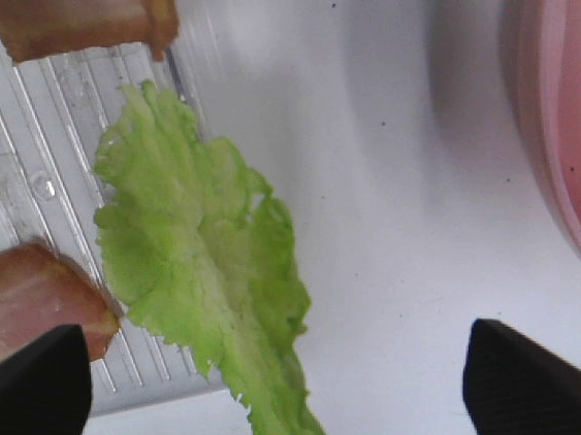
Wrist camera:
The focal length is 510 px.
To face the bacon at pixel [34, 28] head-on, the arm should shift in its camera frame up.
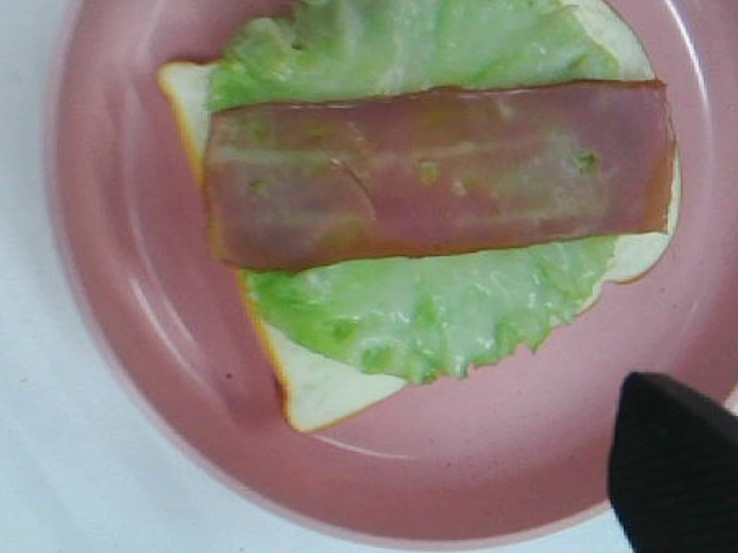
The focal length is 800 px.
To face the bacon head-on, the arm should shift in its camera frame up.
